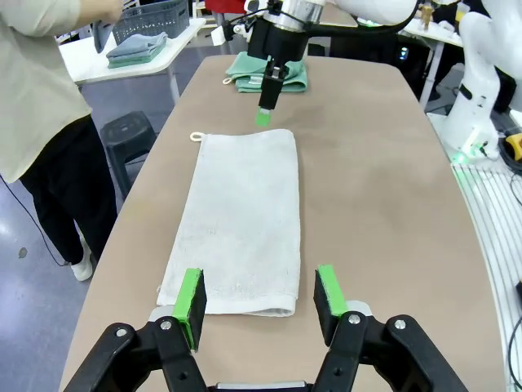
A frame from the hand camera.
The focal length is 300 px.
Measured across, the white towel comes to 17.7 centimeters.
The estimated depth of the black stool from the camera is 136.5 centimeters.
The estimated depth of the dark grey basket from the camera is 95.9 centimeters.
The depth of the white towel is 42.7 centimeters.
